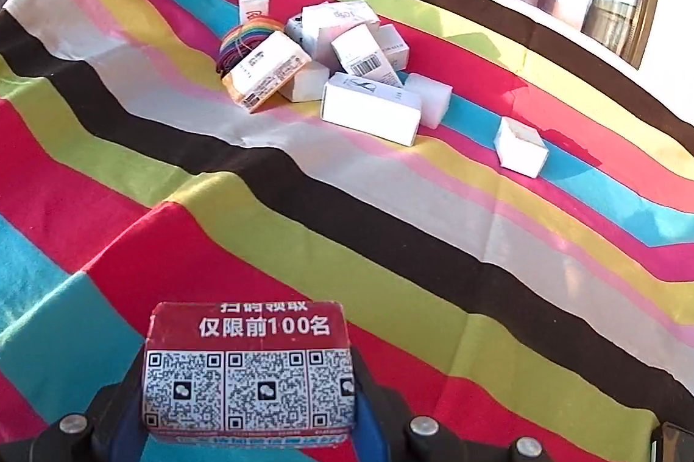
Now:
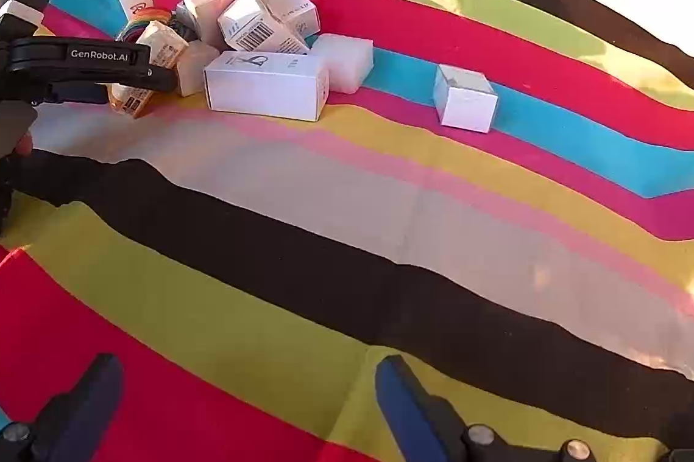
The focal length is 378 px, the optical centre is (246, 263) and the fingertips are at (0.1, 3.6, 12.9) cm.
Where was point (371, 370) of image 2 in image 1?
[473, 329]
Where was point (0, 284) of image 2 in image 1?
[152, 229]
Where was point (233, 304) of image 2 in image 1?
[367, 270]
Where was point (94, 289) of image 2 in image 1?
[246, 245]
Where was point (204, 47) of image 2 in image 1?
[316, 63]
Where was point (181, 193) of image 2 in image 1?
[313, 182]
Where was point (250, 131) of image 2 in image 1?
[359, 144]
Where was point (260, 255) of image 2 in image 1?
[384, 239]
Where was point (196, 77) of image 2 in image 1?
[310, 88]
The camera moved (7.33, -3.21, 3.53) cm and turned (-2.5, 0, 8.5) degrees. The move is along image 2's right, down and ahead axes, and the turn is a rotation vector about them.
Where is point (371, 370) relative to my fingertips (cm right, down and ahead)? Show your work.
In image 1: (473, 329)
Lens distortion: too large to triangulate
Depth ≈ 13.8 cm
Right of the camera ≈ 4.9 cm
Down from the camera ≈ 4.2 cm
Offset = (right, down, depth) - fingertips = (4.9, 4.2, 13.8) - (0.1, 3.6, 12.9) = (4.8, 0.6, 0.9) cm
Would the fingertips close on that exact spot? maybe
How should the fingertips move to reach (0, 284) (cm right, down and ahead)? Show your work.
In image 1: (152, 229)
Lens distortion: too large to triangulate
Depth ≈ 17.8 cm
Right of the camera ≈ -13.7 cm
Down from the camera ≈ 1.2 cm
Offset = (right, down, depth) - fingertips = (-13.7, 1.2, 17.8) - (0.1, 3.6, 12.9) = (-13.8, -2.4, 4.9) cm
Would the fingertips close on that exact spot? no
